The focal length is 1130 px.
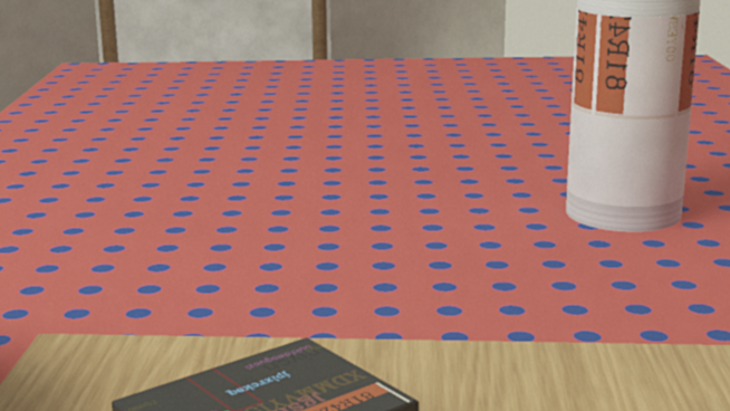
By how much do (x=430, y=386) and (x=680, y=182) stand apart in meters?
0.256

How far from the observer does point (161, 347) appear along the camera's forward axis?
504 millimetres

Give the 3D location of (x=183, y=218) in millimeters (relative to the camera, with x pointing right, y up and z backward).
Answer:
(-109, -8, -676)

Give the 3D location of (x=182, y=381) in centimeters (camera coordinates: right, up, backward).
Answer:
(-6.7, -6.5, -41.3)

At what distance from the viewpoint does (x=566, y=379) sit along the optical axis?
1.554 feet

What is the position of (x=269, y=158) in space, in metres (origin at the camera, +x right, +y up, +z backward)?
(-0.068, 0.034, -0.801)

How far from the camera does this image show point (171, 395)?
402 millimetres

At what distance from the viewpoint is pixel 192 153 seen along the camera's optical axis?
2.671 ft

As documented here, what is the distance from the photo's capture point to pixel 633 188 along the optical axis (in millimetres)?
640

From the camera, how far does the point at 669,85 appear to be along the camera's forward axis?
624mm

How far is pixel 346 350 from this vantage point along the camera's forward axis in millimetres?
501

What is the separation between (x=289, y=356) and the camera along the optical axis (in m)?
0.432

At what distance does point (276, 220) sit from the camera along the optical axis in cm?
67.1
